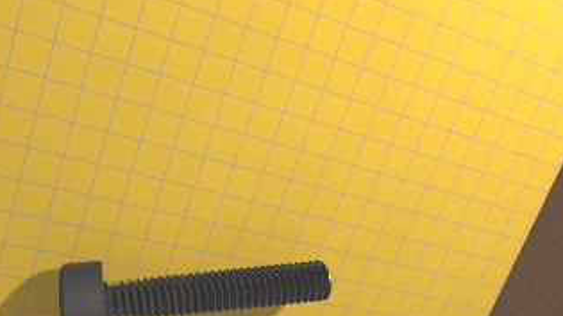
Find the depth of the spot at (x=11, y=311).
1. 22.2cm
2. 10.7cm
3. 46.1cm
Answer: 1.
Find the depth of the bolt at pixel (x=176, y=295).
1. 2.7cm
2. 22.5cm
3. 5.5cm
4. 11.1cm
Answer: 2.
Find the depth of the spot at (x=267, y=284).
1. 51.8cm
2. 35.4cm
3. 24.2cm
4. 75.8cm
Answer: 3.
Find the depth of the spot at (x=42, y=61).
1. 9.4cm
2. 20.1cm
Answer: 2.
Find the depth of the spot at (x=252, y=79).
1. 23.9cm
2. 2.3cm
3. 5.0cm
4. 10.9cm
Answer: 1.
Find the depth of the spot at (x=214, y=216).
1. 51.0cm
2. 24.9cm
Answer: 2.
